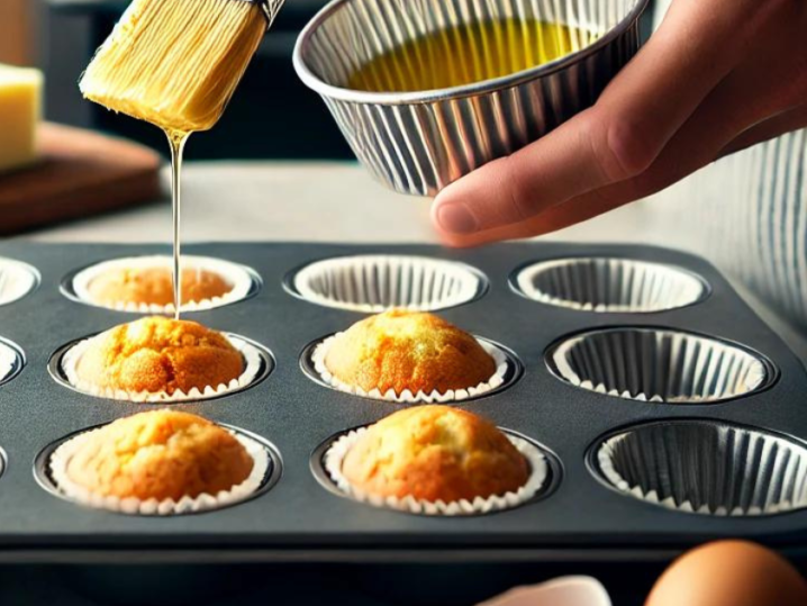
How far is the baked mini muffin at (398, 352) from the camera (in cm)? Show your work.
Edges: (324, 365), (493, 358)
Actual span ≈ 5.5 cm
Span in pixels = √((493 - 324)² + (365 - 358)²) = 169 px
Focal length ≈ 1970 px
Distance = focal length · actual span / span in pixels = 1970 · 5.5 / 169 = 64.1 cm
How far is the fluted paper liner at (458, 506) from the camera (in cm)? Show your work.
Edges: (323, 468), (547, 478)
Actual span ≈ 6.2 cm
Span in pixels = √((547 - 323)² + (478 - 468)²) = 224 px
Distance = focal length · actual span / span in pixels = 1970 · 6.2 / 224 = 54.5 cm
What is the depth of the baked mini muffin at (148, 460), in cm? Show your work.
Edges: (66, 472), (251, 457)
Actual span ≈ 5.3 cm
Span in pixels = √((251 - 66)² + (472 - 457)²) = 186 px
Distance = focal length · actual span / span in pixels = 1970 · 5.3 / 186 = 56.1 cm
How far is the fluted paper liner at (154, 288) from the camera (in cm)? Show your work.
Edges: (68, 285), (259, 283)
Actual span ≈ 7.1 cm
Span in pixels = √((259 - 68)² + (285 - 283)²) = 191 px
Distance = focal length · actual span / span in pixels = 1970 · 7.1 / 191 = 73.2 cm
